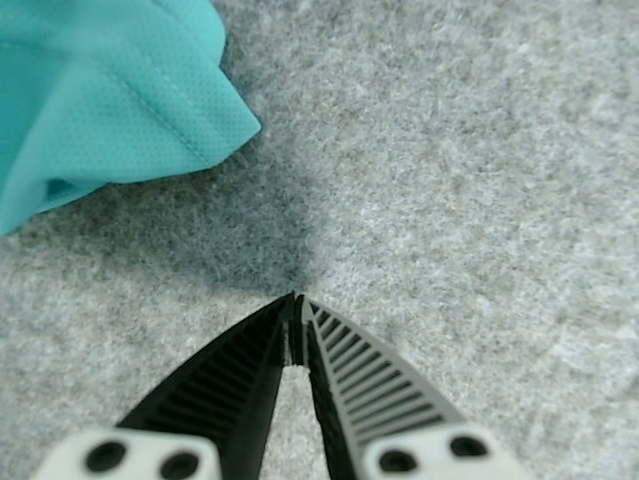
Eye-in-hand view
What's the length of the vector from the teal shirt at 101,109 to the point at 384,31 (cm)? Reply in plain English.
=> Going straight from the teal shirt at 101,109 to the point at 384,31 covers 7.0 centimetres.
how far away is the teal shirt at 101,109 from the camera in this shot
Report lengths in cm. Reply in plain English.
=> The distance between the lens and the teal shirt at 101,109 is 9.5 centimetres.
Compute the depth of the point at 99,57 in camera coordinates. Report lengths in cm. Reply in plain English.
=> From the viewpoint of this photo, the point at 99,57 is 9.3 centimetres away.
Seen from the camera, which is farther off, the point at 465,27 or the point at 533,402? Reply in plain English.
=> Depth comparison of the point at 465,27 and the point at 533,402: the farther is the point at 533,402.
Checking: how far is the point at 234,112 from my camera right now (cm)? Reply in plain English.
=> From the lens, the point at 234,112 is about 10.7 centimetres away.
